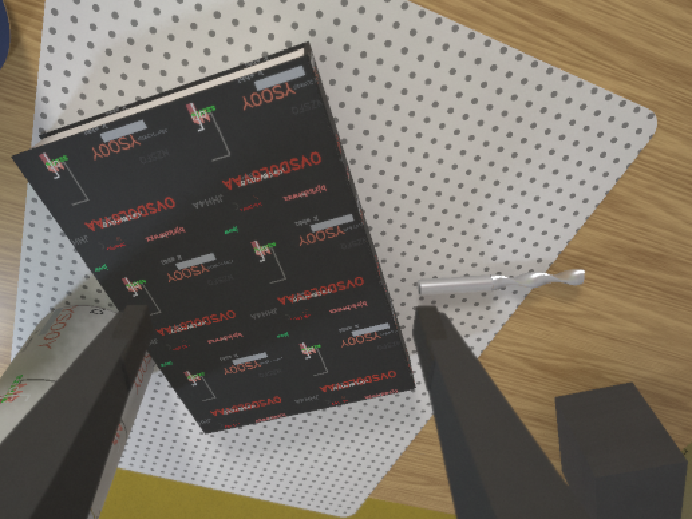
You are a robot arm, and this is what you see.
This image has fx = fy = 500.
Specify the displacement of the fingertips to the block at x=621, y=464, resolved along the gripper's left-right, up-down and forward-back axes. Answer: 0.189 metres right, then 0.174 metres down, then 0.074 metres forward
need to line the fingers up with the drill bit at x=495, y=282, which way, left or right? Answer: right
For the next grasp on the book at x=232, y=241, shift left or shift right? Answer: left
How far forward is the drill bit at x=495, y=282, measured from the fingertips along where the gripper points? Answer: 0.120 metres
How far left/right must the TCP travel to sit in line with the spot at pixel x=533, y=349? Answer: 0.149 metres right
